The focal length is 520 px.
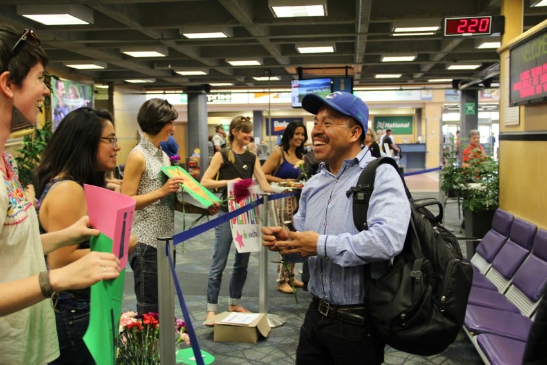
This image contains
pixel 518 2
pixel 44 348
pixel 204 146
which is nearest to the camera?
pixel 44 348

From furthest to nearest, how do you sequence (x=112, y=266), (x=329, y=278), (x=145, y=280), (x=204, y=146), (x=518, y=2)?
(x=204, y=146) → (x=518, y=2) → (x=145, y=280) → (x=329, y=278) → (x=112, y=266)

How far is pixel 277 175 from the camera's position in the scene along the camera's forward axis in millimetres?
5527

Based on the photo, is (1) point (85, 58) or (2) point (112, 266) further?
(1) point (85, 58)

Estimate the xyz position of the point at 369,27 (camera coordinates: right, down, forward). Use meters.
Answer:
(1.73, -2.81, 9.34)

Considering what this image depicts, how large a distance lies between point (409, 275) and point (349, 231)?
0.28 meters

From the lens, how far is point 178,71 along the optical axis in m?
14.2

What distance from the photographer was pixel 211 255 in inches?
285

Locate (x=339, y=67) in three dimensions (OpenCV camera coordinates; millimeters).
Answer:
(1767, -3068, 13836)

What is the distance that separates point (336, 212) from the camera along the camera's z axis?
2016mm

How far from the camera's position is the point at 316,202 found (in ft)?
7.07

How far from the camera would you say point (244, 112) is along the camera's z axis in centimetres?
2895

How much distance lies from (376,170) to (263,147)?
65.6ft

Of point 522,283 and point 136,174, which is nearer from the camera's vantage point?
point 136,174

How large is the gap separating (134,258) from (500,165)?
4.23m

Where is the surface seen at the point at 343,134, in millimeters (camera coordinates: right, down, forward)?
(279, -190, 2064)

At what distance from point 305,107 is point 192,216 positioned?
30.5ft

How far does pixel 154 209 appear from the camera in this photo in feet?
9.70

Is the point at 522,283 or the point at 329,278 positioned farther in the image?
the point at 522,283

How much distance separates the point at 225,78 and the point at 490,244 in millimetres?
12058

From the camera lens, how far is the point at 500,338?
295cm

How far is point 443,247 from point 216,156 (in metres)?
2.94

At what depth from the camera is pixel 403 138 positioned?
29.0 metres
